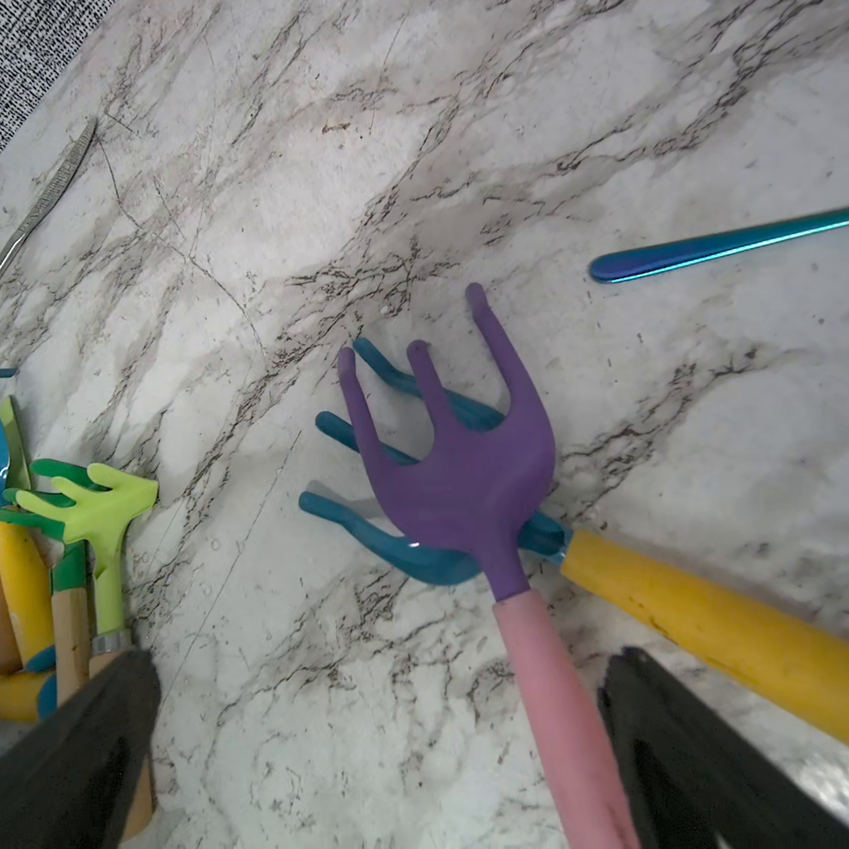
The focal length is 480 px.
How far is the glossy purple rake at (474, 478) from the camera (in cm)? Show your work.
True size ≈ 9.7 cm
Endpoints: (408, 347), (528, 585)
Apparent size = √((528 − 408)² + (585 − 347)²) = 267 px
Distance = focal length × true size / apparent size = 480 × 9.7 / 267 = 17.4 cm
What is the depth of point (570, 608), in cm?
18.0
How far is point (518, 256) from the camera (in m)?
0.21
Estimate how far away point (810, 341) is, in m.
0.16
